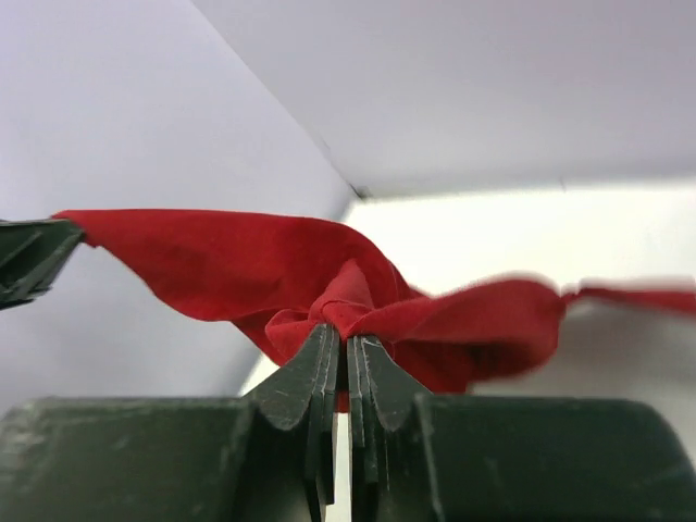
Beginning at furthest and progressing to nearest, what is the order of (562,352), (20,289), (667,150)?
(667,150) → (562,352) → (20,289)

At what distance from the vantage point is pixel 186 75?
845mm

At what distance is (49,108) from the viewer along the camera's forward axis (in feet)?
2.29

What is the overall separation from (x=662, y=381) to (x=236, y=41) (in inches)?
36.33

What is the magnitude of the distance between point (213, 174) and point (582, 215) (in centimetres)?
69.6

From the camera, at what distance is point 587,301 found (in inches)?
22.00

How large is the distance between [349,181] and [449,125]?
397 mm

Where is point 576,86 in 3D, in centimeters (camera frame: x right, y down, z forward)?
(33.5, -25.1, 61.4)

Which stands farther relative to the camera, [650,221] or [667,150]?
[667,150]

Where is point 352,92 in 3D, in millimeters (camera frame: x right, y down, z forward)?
(14, -332, 852)

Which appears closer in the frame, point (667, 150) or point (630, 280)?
point (630, 280)

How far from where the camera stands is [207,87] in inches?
34.42

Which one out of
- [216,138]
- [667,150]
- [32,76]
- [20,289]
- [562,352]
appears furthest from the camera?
[216,138]

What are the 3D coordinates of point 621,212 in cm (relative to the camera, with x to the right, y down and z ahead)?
(40.0, -6.8, 61.4)

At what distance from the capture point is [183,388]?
0.89 m

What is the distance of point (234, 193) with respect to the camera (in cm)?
93.4

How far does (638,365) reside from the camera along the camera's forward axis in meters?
0.48

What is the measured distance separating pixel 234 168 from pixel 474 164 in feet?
1.66

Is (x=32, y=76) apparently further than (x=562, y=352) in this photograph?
Yes

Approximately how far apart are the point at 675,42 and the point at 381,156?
580mm

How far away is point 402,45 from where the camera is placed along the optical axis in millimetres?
697

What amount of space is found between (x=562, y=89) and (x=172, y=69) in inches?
27.47

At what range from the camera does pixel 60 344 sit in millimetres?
737
